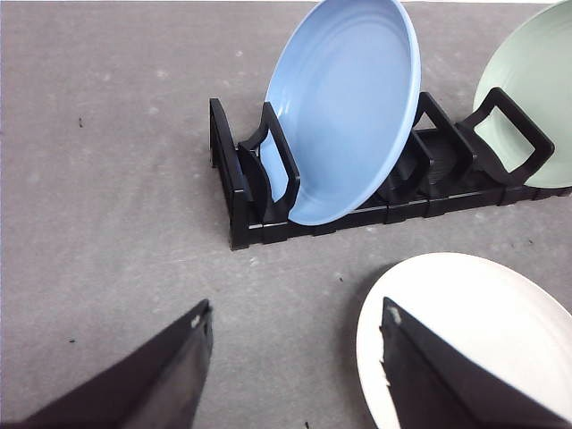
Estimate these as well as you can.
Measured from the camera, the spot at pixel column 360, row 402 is 0.30 m away.
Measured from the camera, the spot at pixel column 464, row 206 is 0.44 m away.
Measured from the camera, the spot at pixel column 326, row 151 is 0.38 m away.
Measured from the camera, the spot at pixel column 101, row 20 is 0.58 m away.
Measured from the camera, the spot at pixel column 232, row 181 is 0.32 m away.
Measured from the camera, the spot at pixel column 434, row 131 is 0.48 m away.
